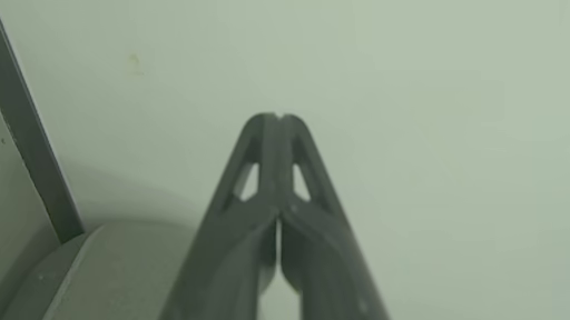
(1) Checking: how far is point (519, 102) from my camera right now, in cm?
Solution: about 66.3 centimetres
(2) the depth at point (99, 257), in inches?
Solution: about 31.1 inches
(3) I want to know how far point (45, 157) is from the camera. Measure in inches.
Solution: about 29.3 inches
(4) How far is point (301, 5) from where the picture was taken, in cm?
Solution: about 59.9 centimetres
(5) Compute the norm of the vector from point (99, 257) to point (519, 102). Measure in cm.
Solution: about 60.6 centimetres
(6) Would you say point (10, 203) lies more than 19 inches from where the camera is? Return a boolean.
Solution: true
